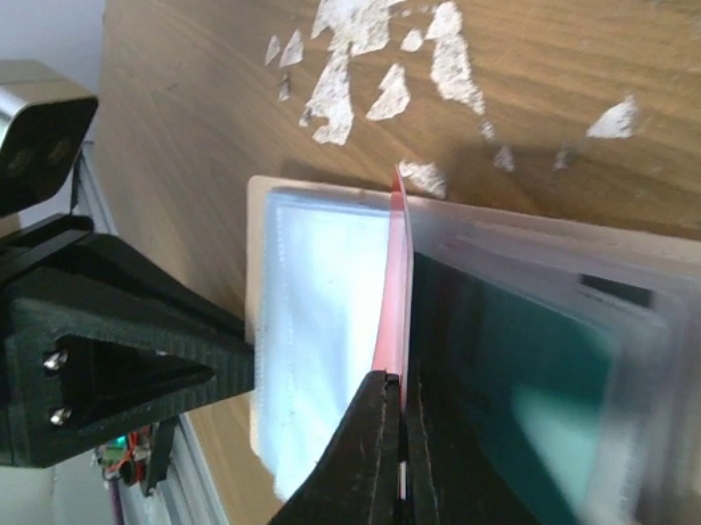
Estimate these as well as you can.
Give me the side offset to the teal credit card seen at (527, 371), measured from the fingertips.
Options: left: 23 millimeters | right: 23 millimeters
right: 23 millimeters

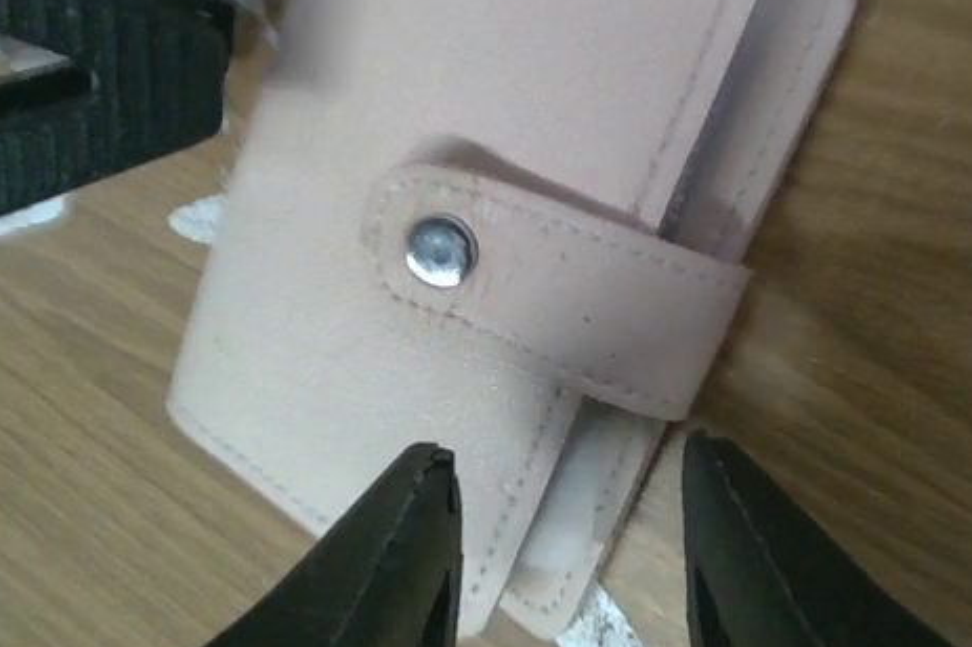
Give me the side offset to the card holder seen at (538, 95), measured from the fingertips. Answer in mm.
Left: 4 millimeters

